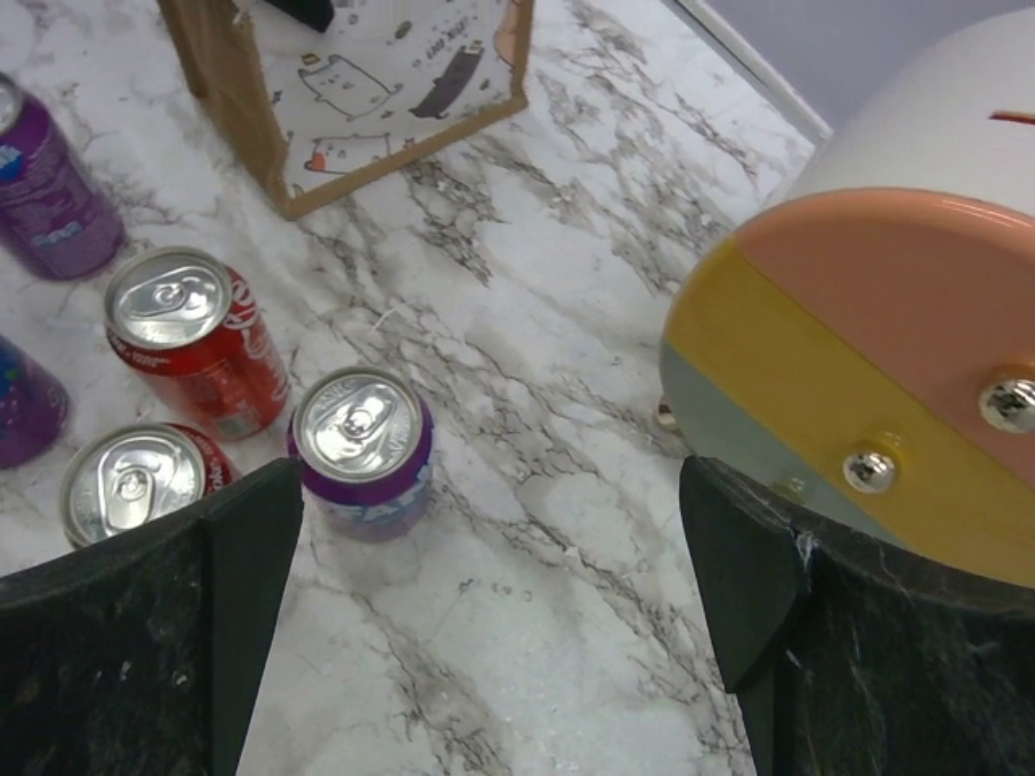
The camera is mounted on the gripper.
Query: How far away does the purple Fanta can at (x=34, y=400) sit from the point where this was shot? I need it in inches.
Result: Approx. 13.2in
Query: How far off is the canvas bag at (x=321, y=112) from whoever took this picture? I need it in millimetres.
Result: Approx. 390mm
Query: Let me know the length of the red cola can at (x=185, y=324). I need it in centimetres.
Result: Approx. 11.5cm
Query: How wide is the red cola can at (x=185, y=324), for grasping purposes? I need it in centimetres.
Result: Approx. 6.4cm
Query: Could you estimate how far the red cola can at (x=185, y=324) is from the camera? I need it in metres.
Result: Approx. 0.280m
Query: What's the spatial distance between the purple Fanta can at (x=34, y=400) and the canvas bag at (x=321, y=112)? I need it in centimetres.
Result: Approx. 23.0cm
